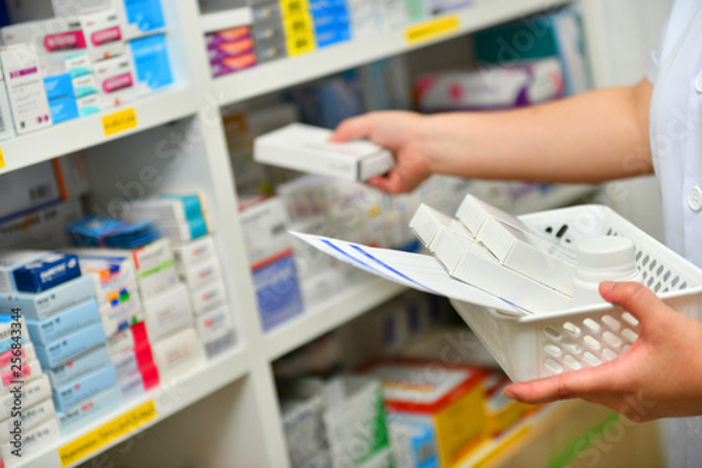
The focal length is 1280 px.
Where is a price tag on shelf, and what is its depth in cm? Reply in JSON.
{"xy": [433, 30], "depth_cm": 162.6}
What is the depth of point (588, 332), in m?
1.096
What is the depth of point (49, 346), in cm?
123.8
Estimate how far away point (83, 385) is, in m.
1.271
